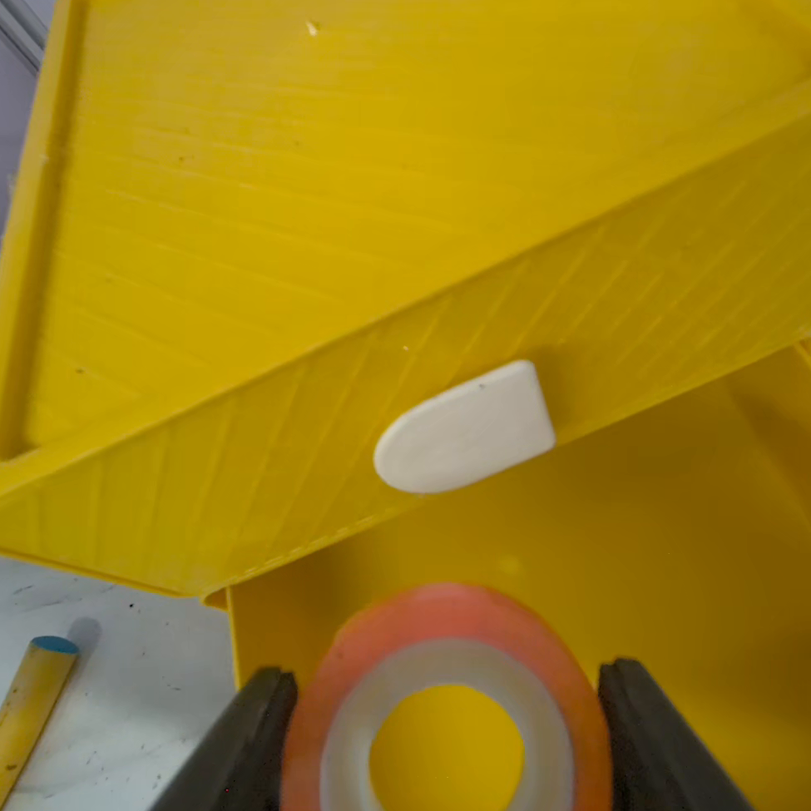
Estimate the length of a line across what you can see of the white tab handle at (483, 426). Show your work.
Actual size ≈ 3.8 cm
Opposite edges: (376, 472), (545, 400)
Size in the image = √((545 − 376)² + (472 − 400)²) = 184 px
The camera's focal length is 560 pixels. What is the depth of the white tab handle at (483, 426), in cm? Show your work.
Depth = focal length × actual size ÷ size in the image = 560 × 3.8 ÷ 184 = 11.6 cm
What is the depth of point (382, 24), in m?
0.139
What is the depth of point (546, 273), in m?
0.097
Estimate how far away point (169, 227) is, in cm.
12.6
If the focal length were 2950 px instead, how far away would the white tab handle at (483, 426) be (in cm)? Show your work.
Depth = focal length × actual size ÷ size in the image = 2950 × 3.8 ÷ 184 = 60.9 cm
